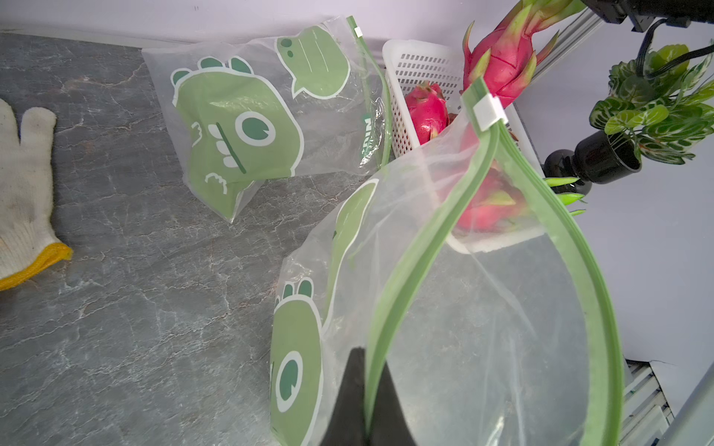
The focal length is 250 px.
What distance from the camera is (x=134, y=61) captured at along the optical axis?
36.2cm

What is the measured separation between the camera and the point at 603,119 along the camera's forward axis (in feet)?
1.27

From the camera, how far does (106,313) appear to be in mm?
272

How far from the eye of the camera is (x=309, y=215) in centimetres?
38.6

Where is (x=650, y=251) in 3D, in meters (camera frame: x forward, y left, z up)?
(0.522, -0.607, -0.061)

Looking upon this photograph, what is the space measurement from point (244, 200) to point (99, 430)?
0.857ft

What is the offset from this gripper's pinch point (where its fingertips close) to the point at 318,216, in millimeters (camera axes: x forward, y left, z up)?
(296, 65, 56)

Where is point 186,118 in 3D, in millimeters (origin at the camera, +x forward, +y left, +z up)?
(271, 187, 102)

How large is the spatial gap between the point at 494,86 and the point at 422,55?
0.481 feet

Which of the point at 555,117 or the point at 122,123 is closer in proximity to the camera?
the point at 122,123

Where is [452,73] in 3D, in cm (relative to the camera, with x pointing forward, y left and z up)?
(51.1, -18.7, 27.9)

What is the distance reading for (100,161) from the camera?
311 millimetres

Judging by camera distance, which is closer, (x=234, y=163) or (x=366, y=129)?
(x=234, y=163)

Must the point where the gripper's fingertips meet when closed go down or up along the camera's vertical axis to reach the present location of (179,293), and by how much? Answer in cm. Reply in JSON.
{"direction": "down", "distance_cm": 3.2}

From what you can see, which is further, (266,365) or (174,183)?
(174,183)

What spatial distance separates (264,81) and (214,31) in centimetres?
21.4

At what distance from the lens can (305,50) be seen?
336 millimetres

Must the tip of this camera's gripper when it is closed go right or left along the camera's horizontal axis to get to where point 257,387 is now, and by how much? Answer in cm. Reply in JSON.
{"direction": "left", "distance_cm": 12.3}

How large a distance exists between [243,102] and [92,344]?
0.29 m

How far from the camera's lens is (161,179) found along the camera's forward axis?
32.9cm

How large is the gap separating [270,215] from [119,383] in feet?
0.75

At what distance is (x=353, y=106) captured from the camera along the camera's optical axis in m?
0.38

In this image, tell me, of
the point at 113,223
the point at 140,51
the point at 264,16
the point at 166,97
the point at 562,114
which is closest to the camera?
the point at 166,97

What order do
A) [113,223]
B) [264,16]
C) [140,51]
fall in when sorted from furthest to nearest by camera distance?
[264,16] → [140,51] → [113,223]

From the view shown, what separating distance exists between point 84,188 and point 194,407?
0.27 metres

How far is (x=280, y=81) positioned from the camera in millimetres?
314

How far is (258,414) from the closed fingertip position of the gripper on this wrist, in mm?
283
